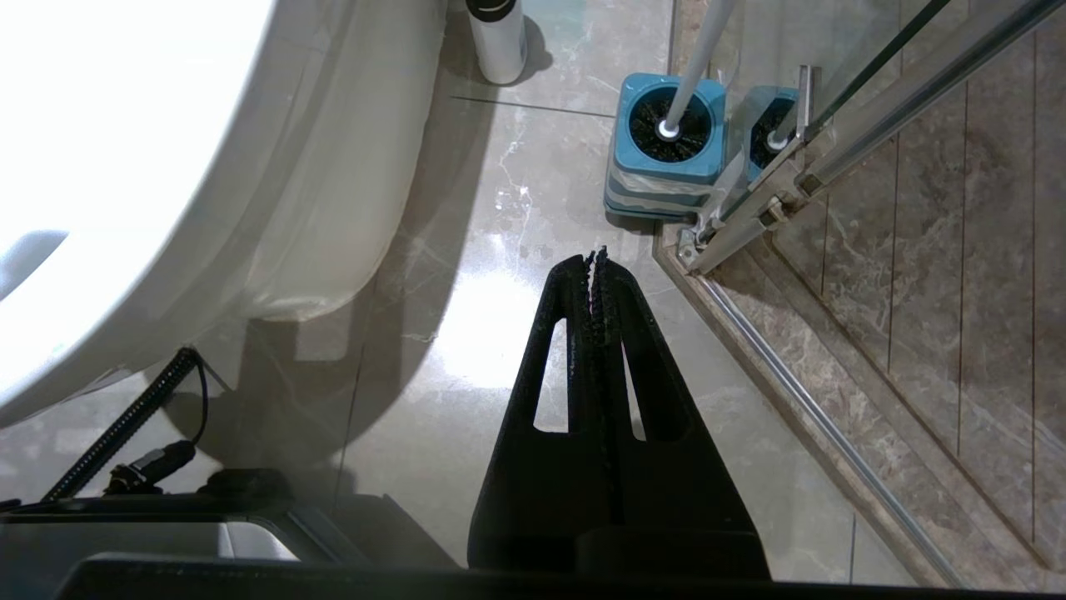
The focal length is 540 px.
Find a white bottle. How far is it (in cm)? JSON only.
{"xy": [490, 34], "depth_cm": 59.7}
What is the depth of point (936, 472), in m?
0.590
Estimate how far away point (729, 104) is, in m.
0.495
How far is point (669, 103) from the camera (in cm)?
52.1
